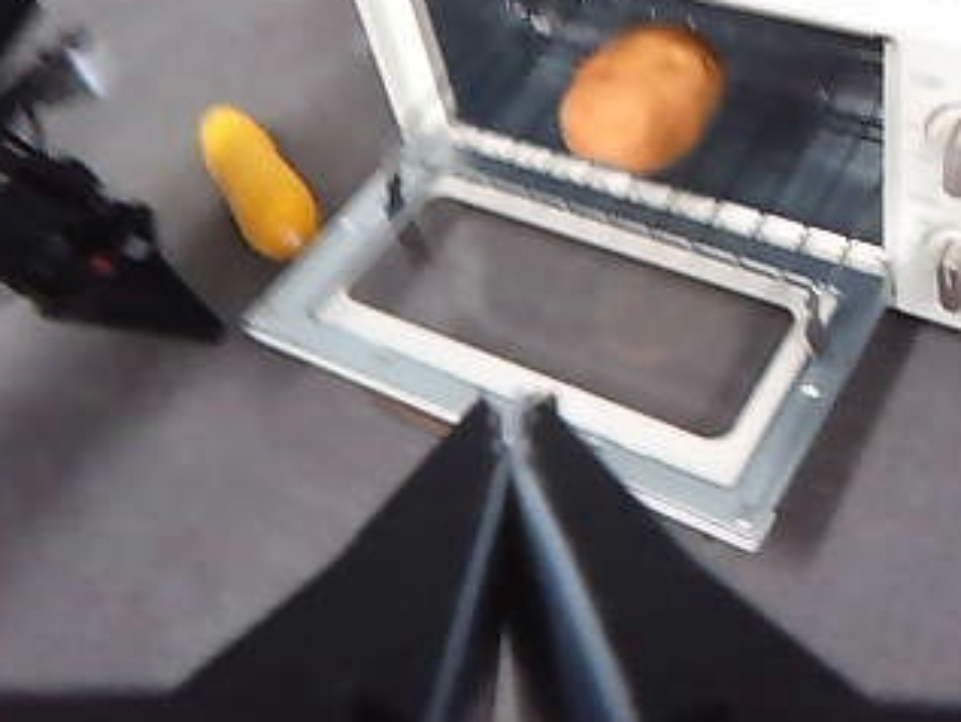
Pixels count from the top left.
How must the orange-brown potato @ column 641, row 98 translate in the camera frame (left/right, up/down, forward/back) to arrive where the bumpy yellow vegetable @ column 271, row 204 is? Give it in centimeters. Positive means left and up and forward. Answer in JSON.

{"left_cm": 20.0, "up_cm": -5.4, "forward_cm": 13.0}

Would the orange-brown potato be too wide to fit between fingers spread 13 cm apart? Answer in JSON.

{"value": false}

